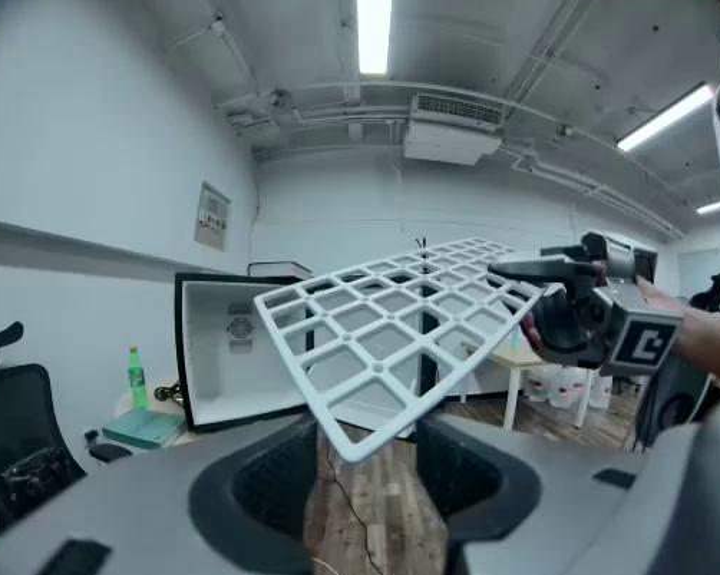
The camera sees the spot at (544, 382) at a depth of 192.2 cm.
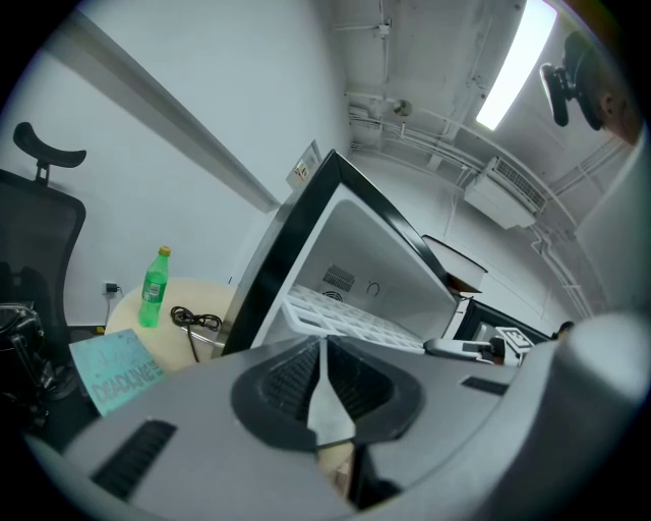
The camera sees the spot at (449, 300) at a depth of 27.2 cm.
